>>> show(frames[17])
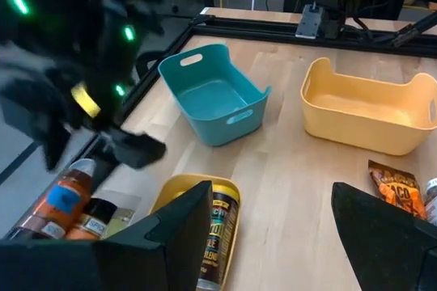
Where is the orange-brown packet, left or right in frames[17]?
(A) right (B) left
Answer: A
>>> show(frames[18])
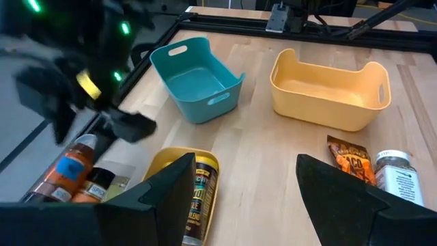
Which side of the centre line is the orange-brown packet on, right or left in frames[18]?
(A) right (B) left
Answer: A
